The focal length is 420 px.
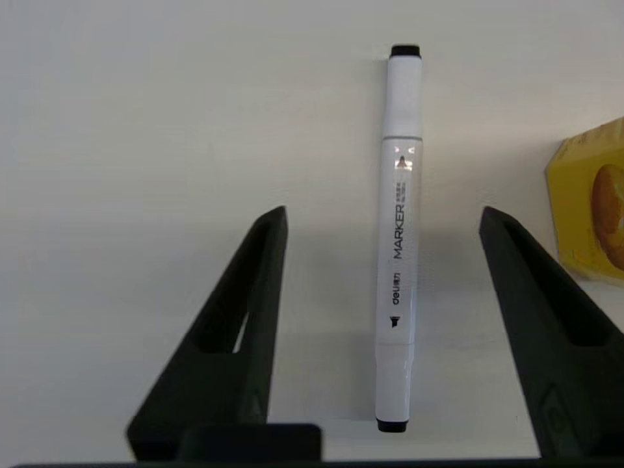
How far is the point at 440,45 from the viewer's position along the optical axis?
0.176 metres

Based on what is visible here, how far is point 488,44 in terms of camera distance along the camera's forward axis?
173 millimetres

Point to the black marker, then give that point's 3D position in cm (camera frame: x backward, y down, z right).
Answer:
[397,240], at (-16.8, 0.3, 3.5)

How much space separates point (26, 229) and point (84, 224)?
0.086 feet

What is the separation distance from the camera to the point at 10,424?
198mm

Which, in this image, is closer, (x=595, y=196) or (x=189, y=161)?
(x=595, y=196)

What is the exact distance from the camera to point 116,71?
0.193 m

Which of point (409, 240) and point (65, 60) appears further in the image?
point (65, 60)

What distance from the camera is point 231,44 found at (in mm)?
187

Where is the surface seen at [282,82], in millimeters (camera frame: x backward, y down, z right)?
(-184, -65, -12)

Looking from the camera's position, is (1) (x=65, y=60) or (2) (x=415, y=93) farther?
(1) (x=65, y=60)

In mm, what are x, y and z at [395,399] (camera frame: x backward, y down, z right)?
(-173, 70, 35)

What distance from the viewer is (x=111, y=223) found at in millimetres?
193

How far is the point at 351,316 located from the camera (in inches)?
7.09

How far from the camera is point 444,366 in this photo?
0.574ft

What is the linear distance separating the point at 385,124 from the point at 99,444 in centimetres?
18.8

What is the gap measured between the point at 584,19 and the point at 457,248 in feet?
0.369

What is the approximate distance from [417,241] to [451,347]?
49mm
